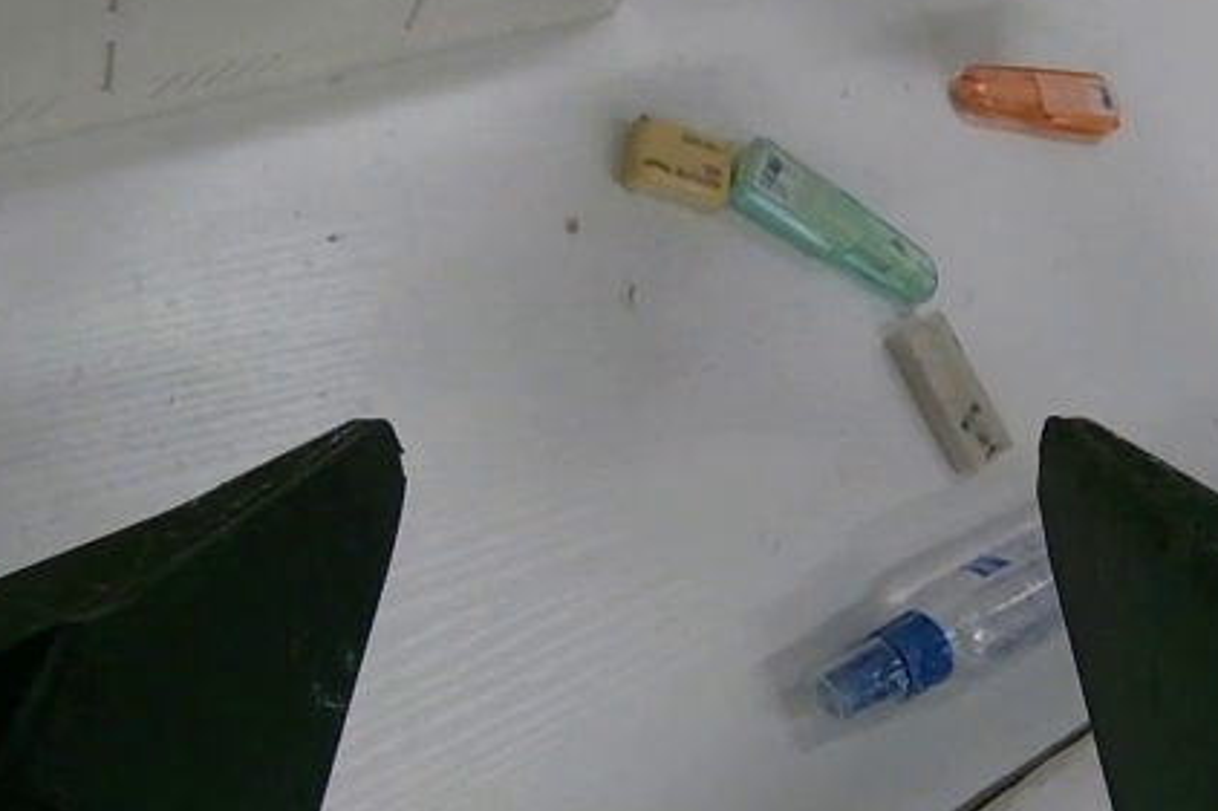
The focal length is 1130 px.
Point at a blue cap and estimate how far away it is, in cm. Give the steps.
Position in the image: (904, 656)
Edge pixels: (822, 708), (946, 633)
Span in pixels = sqrt((946 - 822)**2 + (708 - 633)**2) = 145 px
Real span ~ 4.3 cm
Depth = focal length * real span / span in pixels = 1130 * 4.3 / 145 = 33.5 cm
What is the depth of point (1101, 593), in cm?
12.1
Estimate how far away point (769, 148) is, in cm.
37.5
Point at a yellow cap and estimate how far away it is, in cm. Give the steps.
Position in the image: (679, 165)
Edge pixels: (627, 148), (729, 179)
Span in pixels = sqrt((729 - 627)**2 + (179 - 148)**2) = 107 px
Real span ~ 3.5 cm
Depth = focal length * real span / span in pixels = 1130 * 3.5 / 107 = 37.0 cm
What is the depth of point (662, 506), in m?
0.329
